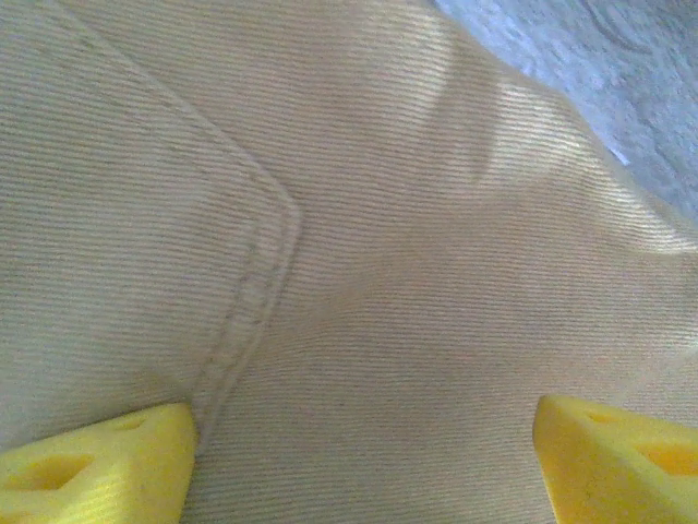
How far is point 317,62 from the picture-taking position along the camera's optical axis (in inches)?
4.16

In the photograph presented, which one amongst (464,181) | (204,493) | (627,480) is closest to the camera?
(627,480)

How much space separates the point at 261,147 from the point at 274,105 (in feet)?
0.036

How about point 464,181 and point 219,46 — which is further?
point 464,181

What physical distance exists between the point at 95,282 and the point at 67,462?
1.31 inches

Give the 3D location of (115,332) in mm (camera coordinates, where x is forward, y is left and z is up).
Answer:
(85, 48, -14)

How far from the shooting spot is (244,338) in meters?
0.095

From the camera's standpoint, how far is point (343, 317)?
0.104m

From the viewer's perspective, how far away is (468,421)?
0.372 ft

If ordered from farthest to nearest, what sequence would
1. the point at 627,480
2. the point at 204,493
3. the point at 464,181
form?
the point at 464,181 → the point at 204,493 → the point at 627,480

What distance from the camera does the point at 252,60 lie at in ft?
0.329

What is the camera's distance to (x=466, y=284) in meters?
0.116

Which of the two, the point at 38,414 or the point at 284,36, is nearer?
the point at 38,414

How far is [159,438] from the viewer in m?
0.079

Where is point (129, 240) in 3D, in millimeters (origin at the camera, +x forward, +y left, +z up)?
(88, 46, 5)

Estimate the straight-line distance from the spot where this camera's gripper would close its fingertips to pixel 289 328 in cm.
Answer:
2.6

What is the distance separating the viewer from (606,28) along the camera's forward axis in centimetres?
13.7

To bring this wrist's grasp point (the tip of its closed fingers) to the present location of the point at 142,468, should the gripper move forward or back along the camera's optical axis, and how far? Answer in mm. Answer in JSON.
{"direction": "back", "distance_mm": 20}

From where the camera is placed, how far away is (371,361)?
0.106m

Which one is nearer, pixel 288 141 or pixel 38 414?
pixel 38 414

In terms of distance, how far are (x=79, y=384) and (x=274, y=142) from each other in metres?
0.066

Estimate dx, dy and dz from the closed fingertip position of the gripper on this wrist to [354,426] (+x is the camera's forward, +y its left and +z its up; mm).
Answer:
(10, 1, -4)

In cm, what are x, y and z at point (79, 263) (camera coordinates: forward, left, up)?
(8.5, 5.5, 0.0)

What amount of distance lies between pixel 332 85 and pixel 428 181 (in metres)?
0.035

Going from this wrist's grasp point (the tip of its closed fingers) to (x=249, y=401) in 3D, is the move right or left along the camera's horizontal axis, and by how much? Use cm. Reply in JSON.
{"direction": "left", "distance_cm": 2.5}

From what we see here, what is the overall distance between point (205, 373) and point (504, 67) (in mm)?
118

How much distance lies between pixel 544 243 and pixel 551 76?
0.170ft
